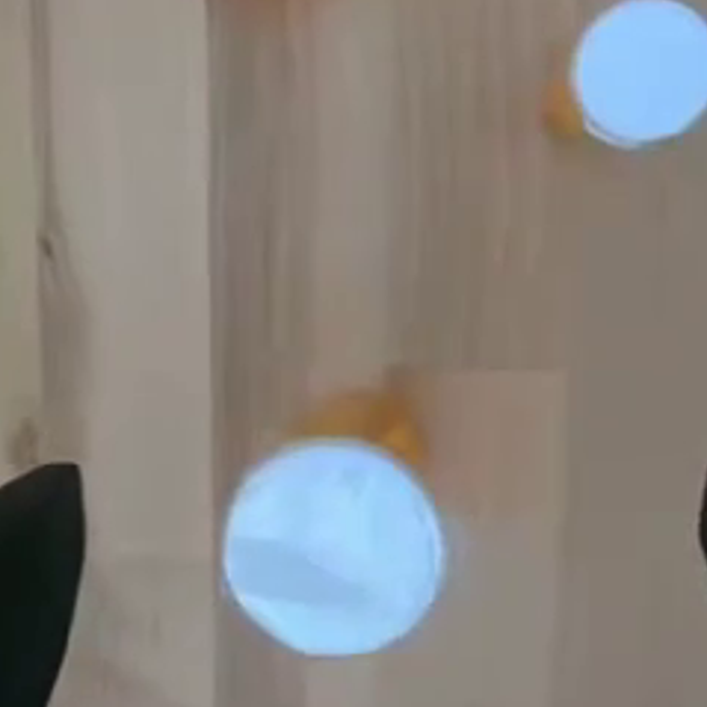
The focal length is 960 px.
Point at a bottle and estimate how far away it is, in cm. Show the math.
Location: (332, 545)
Edges: (222, 552), (436, 506)
Size in the image = sqrt((436 - 222)**2 + (552 - 506)**2) = 219 px
Real size ~ 4.5 cm
Depth = focal length * real size / size in the image = 960 * 4.5 / 219 = 19.7 cm
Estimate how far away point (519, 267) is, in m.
0.24
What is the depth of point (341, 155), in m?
0.24
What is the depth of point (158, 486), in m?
0.26
